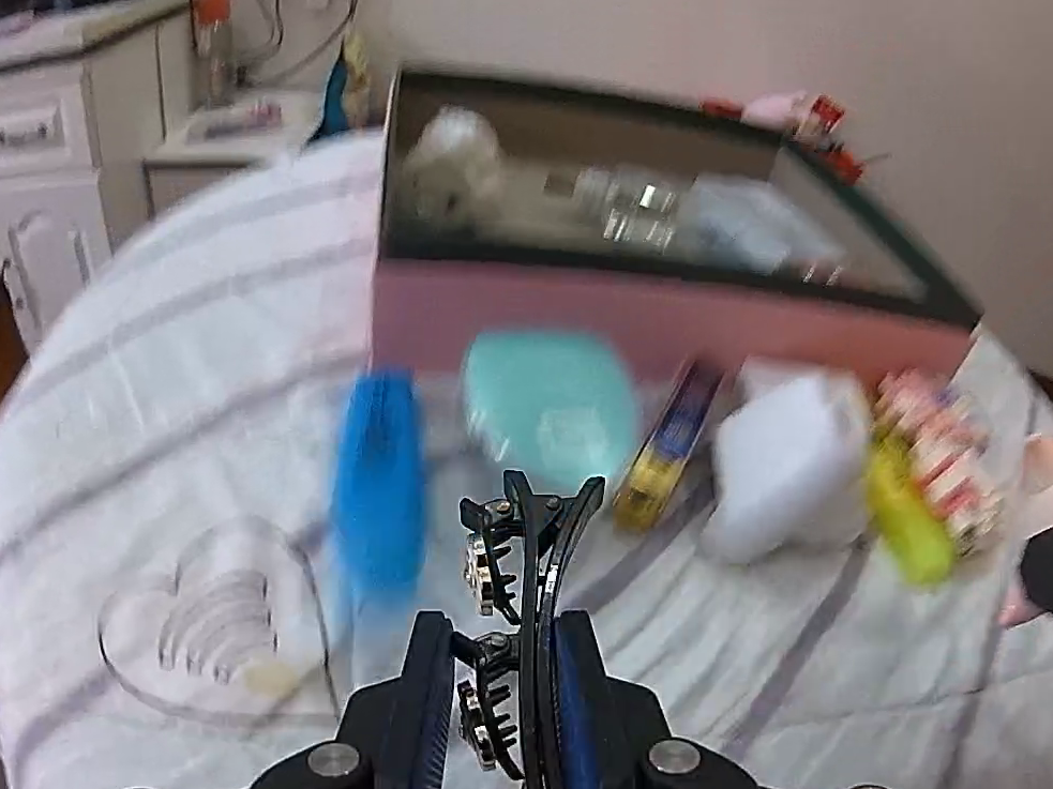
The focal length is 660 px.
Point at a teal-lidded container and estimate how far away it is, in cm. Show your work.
Location: (551, 412)
Edge pixels: (464, 411), (640, 411)
Size in pixels = 640 - 464 = 176 px
Actual size ~ 5.3 cm
Depth = focal length * actual size / size in pixels = 660 * 5.3 / 176 = 19.9 cm
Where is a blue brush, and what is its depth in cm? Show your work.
Location: (382, 487)
Edge pixels: (332, 487), (425, 487)
Size in pixels = 425 - 332 = 93 px
Actual size ~ 2.6 cm
Depth = focal length * actual size / size in pixels = 660 * 2.6 / 93 = 18.5 cm
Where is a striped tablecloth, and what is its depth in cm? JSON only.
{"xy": [779, 723], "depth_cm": 16.3}
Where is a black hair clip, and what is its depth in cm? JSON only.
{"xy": [532, 680], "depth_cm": 10.4}
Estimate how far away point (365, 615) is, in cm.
17.1
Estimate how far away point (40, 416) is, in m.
0.20
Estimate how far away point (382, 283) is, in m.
0.21
